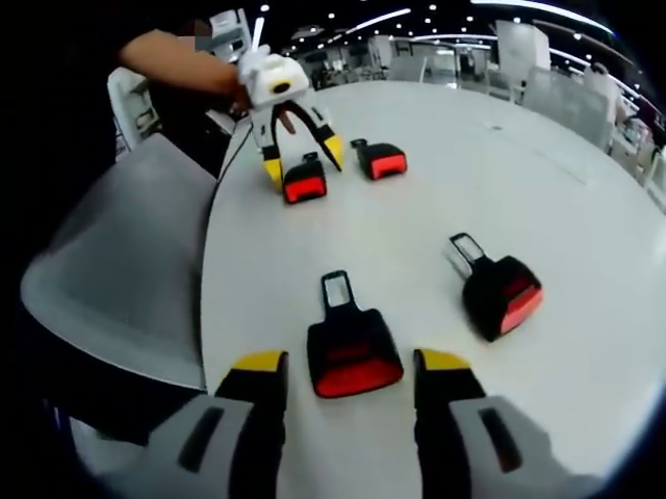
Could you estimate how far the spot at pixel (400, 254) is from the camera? It's roughly 7.1 in from the lens.
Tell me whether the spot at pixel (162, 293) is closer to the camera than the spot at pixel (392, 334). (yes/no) No.
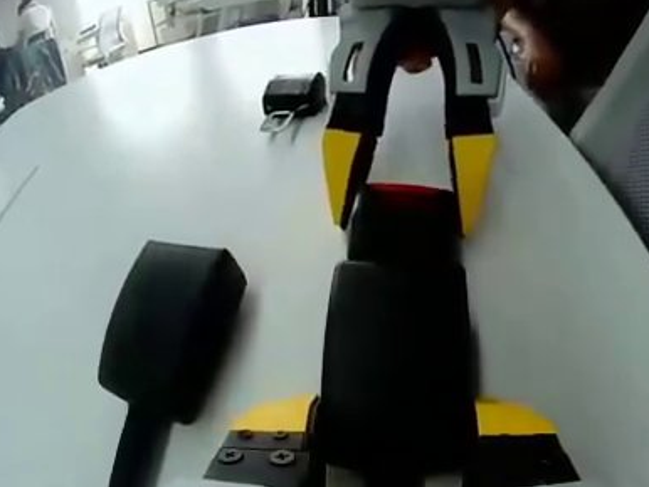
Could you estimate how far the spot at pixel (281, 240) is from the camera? It's roughly 7.3 in from the lens.
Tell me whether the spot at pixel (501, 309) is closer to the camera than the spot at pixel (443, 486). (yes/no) No.
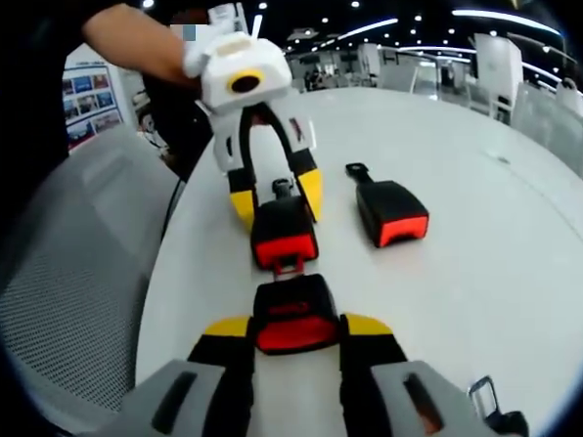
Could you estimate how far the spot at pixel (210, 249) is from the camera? It's roughly 8.0 in from the lens.
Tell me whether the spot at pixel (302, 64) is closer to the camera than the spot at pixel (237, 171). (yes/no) No.
